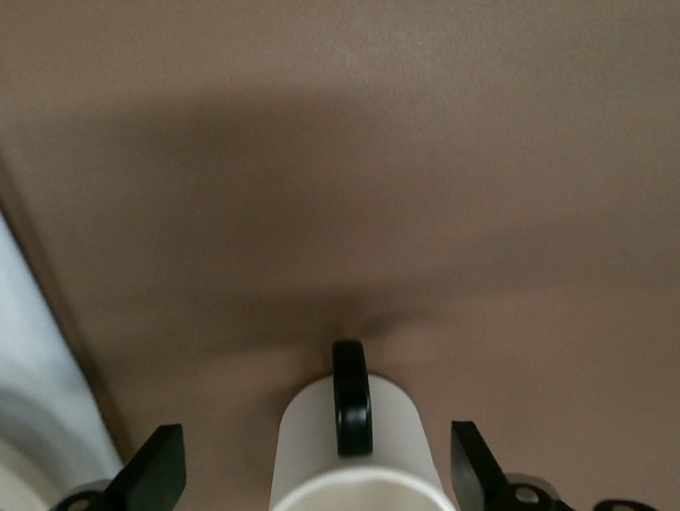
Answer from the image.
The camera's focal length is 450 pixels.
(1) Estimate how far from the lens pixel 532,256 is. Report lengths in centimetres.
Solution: approximately 25.4cm
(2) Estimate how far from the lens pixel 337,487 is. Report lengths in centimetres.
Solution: approximately 20.4cm
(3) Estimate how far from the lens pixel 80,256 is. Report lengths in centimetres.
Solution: approximately 24.6cm
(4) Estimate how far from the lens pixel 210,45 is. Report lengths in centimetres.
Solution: approximately 21.6cm
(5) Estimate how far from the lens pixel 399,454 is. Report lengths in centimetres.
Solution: approximately 21.4cm
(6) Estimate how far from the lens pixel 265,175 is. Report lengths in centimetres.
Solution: approximately 23.6cm
